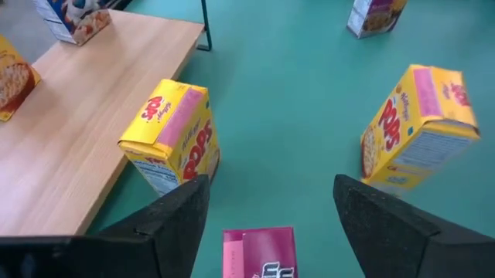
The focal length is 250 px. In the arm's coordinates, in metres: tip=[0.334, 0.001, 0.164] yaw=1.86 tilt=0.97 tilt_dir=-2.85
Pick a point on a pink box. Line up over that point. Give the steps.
Pink box: pixel (259, 253)
Where the gripper would land: (259, 260)
Error right in the picture ≈ -0.004 m
Error up in the picture ≈ -0.018 m, after correcting for the viewing angle (in raw pixels, the point is above the landing spot)
Picture right, in the arm's axes = (cos(yaw), sin(yaw)) = (cos(1.86), sin(1.86)) = (-0.285, 0.958)
Picture up, in the arm's axes = (-sin(yaw), cos(yaw)) = (-0.958, -0.285)
Move = error right * picture right + error up * picture up = -0.004 * (-0.285, 0.958) + (-0.018) * (-0.958, -0.285) = (0.018, 0.001) m
Target = tip + move = (0.334, 0.001) + (0.018, 0.001) = (0.352, 0.002) m
Length of the move = sqrt(0.018^2 + 0.001^2) = 0.018 m
Lined up before the move (within 0.02 m)? 0.018 < 0.02, so yes
